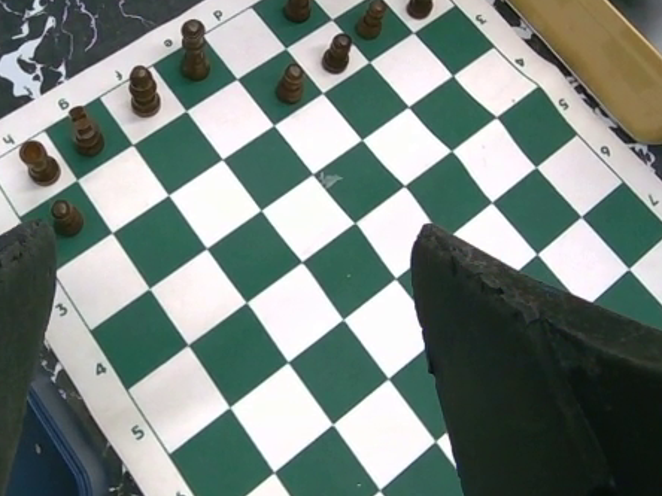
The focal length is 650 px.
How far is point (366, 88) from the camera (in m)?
0.39
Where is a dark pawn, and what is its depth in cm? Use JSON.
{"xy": [41, 164], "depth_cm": 34.2}
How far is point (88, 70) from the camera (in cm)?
38.5
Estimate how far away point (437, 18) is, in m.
0.41
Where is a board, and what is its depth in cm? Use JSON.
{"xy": [233, 332], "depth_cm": 33.4}
